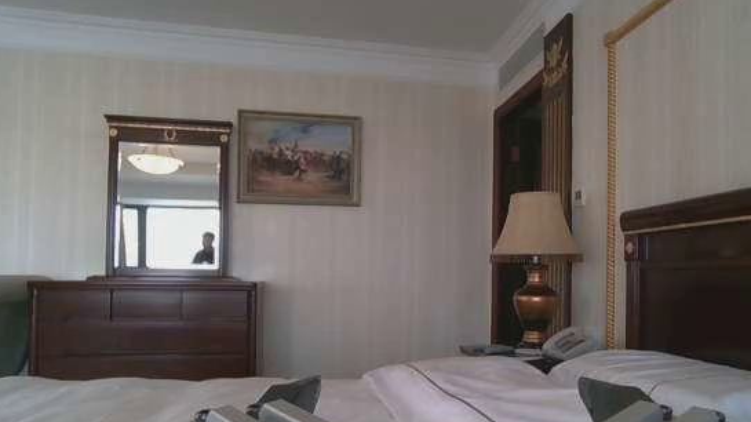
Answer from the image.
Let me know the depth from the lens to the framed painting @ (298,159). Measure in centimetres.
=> Looks like 360.6 cm.
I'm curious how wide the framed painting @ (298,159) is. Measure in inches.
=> It's about 30.8 in across.
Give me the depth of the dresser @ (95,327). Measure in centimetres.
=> About 289.4 cm from the camera.
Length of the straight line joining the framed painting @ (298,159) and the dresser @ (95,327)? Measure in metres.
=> About 1.569 m.
